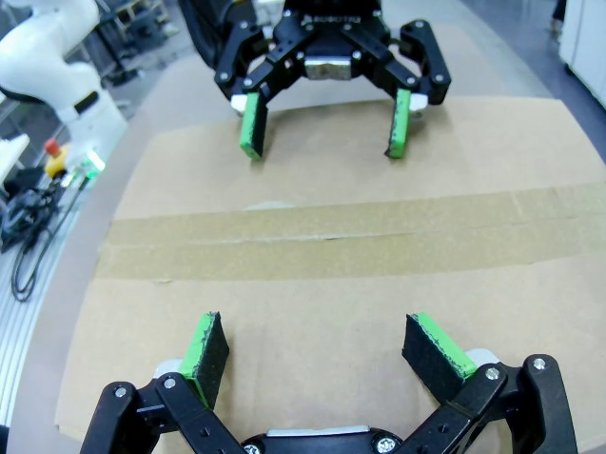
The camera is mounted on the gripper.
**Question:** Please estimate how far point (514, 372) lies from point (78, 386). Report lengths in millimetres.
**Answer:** about 193 millimetres

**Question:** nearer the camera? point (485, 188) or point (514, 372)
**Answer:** point (514, 372)

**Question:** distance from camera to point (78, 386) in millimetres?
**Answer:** about 140 millimetres

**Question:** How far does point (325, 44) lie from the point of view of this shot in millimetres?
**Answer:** about 202 millimetres

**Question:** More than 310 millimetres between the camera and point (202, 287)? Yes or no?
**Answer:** no

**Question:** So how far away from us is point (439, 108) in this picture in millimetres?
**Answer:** about 225 millimetres

